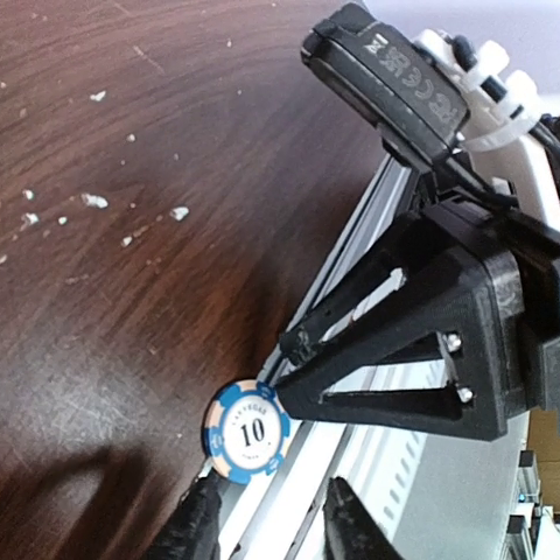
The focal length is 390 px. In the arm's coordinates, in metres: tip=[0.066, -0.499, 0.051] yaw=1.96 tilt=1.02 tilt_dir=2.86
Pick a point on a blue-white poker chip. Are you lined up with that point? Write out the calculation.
Blue-white poker chip: pixel (246, 422)
Going straight down, the gripper lands at: (185, 473)
Offset right in the picture ≈ 0.025 m
Offset up in the picture ≈ 0.018 m
Picture right, in the arm's axes = (cos(yaw), sin(yaw)) = (cos(1.96), sin(1.96)) = (-0.379, 0.925)
Picture up, in the arm's axes = (-sin(yaw), cos(yaw)) = (-0.925, -0.379)
Move = offset right * picture right + offset up * picture up = 0.025 * (-0.379, 0.925) + 0.018 * (-0.925, -0.379) = (-0.026, 0.016) m
Target = tip + move = (0.066, -0.499) + (-0.026, 0.016) = (0.040, -0.483) m
Distance to move = sqrt((-0.026)^2 + 0.016^2) = 0.031 m
Lined up (within 0.02 m)? 0.031 >= 0.02, so no
